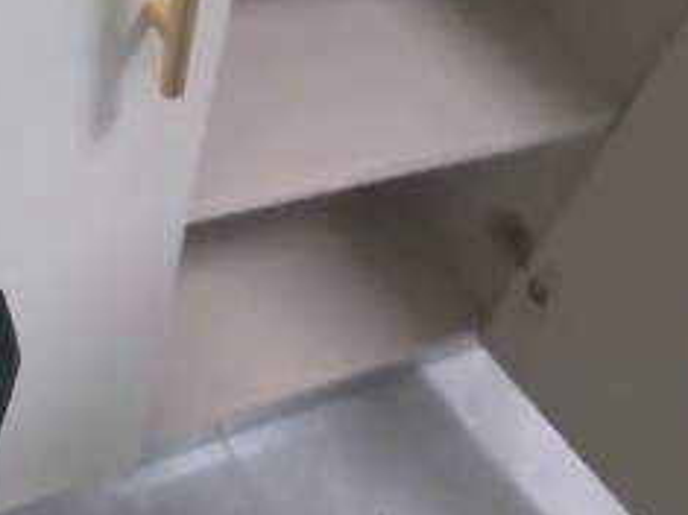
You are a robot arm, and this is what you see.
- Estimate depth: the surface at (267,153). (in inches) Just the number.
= 25.7
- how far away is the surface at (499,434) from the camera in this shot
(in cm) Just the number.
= 104.5
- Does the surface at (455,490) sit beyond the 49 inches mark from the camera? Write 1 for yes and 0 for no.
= 0
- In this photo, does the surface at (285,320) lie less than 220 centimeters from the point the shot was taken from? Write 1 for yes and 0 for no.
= 1
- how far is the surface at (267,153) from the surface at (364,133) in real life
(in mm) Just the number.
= 79
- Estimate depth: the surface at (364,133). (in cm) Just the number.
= 69.4
